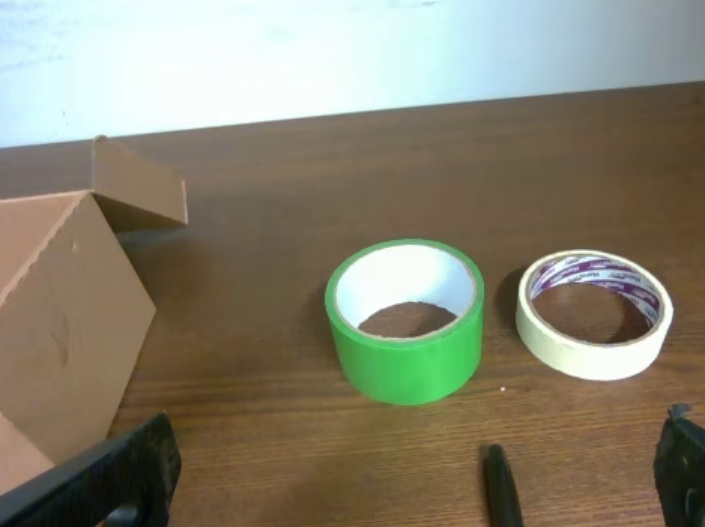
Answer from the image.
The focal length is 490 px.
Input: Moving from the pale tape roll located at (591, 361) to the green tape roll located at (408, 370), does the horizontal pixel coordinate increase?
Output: no
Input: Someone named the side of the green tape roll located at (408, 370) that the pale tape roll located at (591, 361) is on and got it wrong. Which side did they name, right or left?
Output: left
